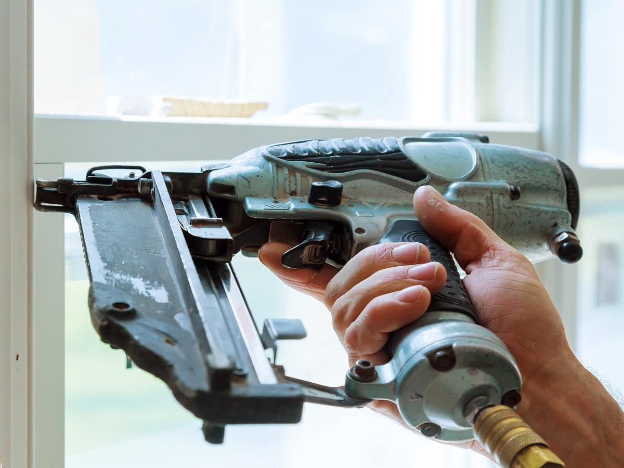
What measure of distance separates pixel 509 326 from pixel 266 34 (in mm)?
593

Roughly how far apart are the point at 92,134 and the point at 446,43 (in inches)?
29.9

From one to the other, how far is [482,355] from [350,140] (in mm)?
291

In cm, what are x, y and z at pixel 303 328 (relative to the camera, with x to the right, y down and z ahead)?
(-1, 6, 38)

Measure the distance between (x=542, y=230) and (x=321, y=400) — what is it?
14.4 inches

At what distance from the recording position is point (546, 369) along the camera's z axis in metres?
0.61

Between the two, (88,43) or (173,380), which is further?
(88,43)

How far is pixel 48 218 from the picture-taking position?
67 centimetres

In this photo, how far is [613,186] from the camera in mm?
1284

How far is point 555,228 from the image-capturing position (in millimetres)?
643

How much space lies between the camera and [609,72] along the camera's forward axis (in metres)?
1.36

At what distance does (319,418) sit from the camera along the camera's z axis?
106 cm

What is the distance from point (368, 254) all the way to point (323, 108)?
475mm

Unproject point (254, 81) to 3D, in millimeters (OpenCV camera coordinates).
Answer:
(-87, -231, 945)

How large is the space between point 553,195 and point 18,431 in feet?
1.87

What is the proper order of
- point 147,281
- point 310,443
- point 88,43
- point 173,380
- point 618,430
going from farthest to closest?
point 310,443 > point 88,43 > point 618,430 > point 147,281 > point 173,380

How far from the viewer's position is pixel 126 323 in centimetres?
32

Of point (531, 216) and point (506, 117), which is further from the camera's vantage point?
point (506, 117)

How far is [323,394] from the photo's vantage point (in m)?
0.40

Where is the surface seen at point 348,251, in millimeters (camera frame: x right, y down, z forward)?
(34, 16, 573)

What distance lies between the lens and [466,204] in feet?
2.02

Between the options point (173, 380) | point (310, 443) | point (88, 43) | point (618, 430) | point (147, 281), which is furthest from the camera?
point (310, 443)

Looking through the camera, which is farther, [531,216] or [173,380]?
[531,216]
